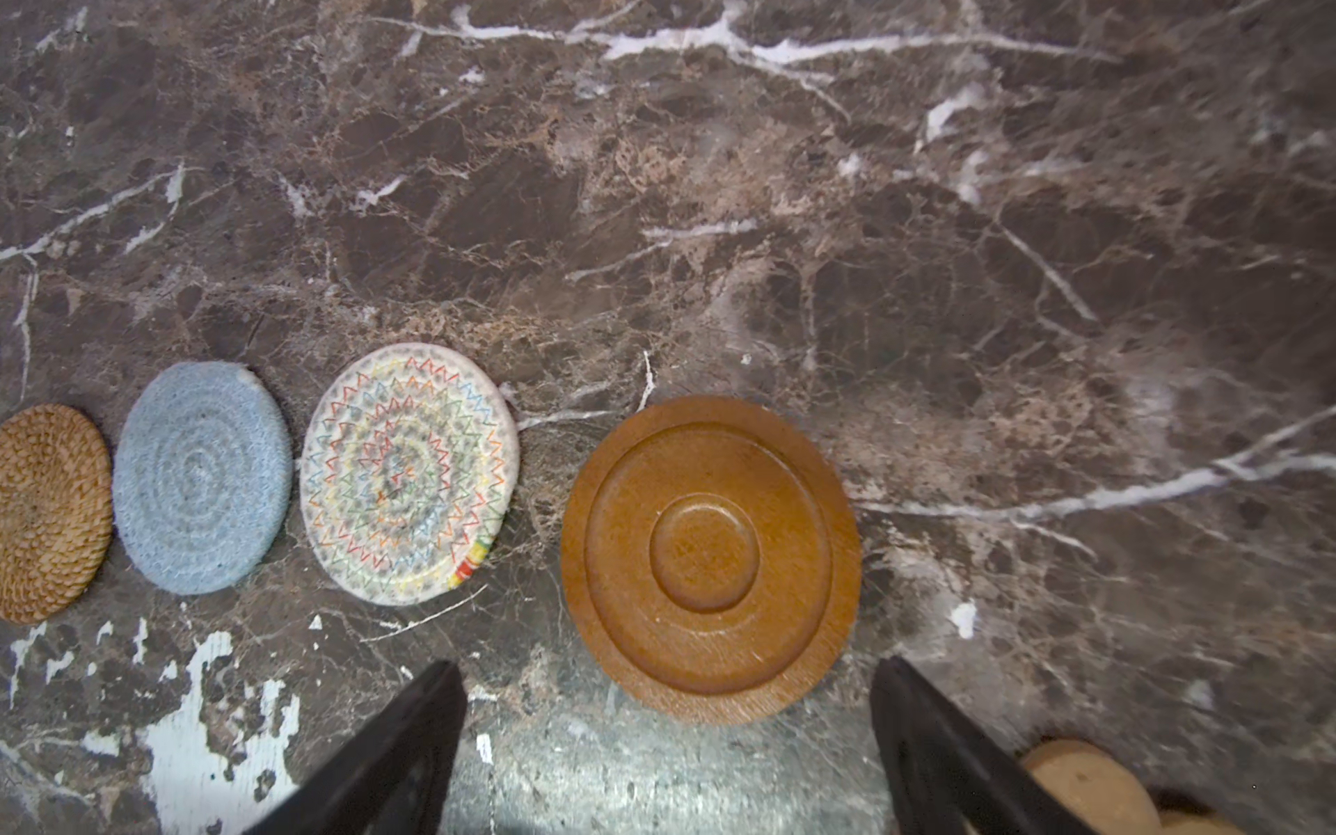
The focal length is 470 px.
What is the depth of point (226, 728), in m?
0.218
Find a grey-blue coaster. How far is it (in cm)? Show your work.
Position in the image: (202, 477)
Edge pixels: (202, 362), (202, 593)
Span in the image = 593 − 362 = 231 px
True span ≈ 10.4 cm
Depth = focal length × true span / span in the image = 470 × 10.4 / 231 = 21.2 cm
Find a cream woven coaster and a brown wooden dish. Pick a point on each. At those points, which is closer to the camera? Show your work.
Cream woven coaster: at (408, 474), depth ≈ 20.3 cm
Brown wooden dish: at (712, 557), depth ≈ 17.3 cm
Compare the depths: 17.3 < 20.3
Closer: brown wooden dish
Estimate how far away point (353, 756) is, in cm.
6.9
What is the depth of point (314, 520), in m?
0.209
